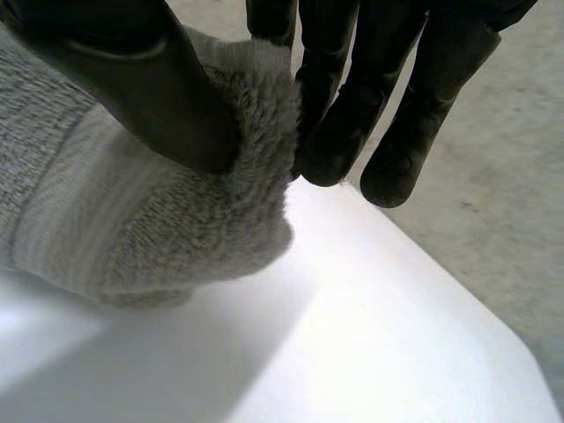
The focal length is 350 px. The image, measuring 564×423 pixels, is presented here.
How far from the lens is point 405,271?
0.489m

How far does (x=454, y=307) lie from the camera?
503 millimetres

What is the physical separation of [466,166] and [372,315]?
1.200 ft

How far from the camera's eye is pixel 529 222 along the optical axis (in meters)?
0.549

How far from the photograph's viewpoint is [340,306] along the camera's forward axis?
1.027ft

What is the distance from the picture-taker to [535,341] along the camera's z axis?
1.896ft

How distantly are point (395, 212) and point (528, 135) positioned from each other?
0.768ft

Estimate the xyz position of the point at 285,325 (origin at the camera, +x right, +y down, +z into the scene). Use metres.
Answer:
(0.005, 0.084, 0.250)

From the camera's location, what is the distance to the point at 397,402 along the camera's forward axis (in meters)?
0.262

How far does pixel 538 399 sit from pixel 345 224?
332 millimetres

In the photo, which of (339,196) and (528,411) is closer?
(528,411)

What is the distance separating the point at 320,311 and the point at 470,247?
42.4 centimetres

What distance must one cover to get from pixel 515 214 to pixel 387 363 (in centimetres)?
40.9

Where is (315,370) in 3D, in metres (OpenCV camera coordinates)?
(0.025, 0.110, 0.236)

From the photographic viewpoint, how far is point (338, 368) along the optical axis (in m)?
0.251

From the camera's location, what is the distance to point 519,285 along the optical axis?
0.572 m

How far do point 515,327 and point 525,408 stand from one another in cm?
22.4

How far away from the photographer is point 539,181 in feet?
1.748

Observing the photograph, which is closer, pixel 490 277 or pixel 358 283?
pixel 358 283

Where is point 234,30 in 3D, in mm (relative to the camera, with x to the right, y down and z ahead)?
(-89, -359, 696)

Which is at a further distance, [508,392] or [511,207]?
[511,207]
